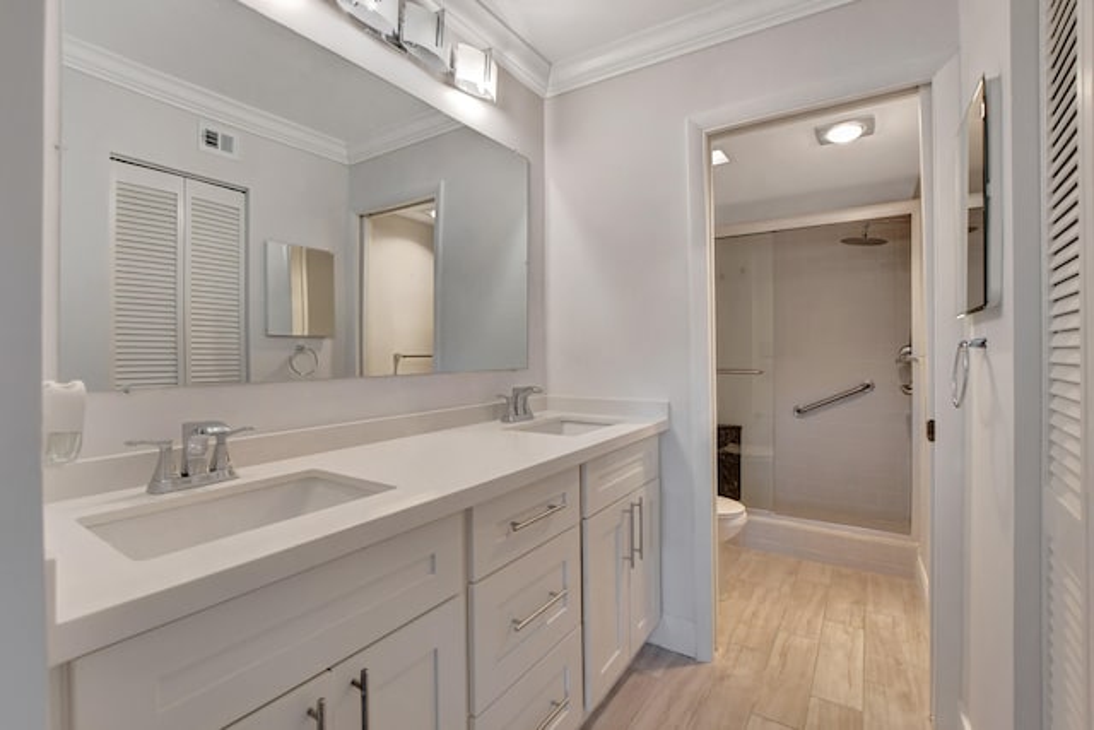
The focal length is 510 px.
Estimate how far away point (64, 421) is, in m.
0.631
